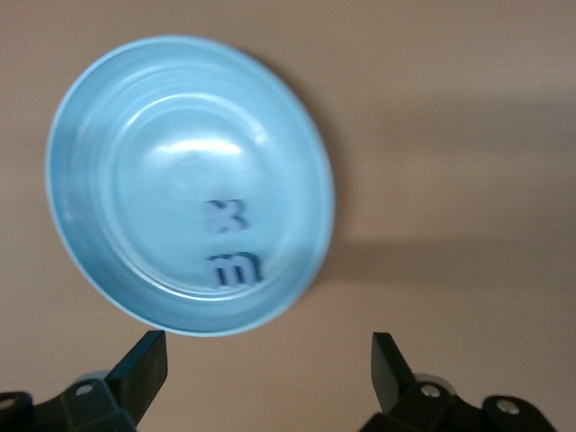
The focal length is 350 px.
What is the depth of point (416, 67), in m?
0.21
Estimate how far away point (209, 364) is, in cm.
29.1
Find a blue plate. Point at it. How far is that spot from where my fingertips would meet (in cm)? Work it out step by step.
Where the fingertips would meet: at (268, 351), depth ≈ 16.4 cm
Blue plate: at (189, 177), depth ≈ 24.3 cm
Forward = object depth − fingertip depth = 24.3 − 16.4 = 7.9 cm
Right of the fingertips ≈ -6.0 cm
Down from the fingertips ≈ -9.2 cm
Distance = √(forward² + right² + down²) = √(7.9² + (-6.0)² + (-9.2)²) = 13.5 cm
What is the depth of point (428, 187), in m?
0.22
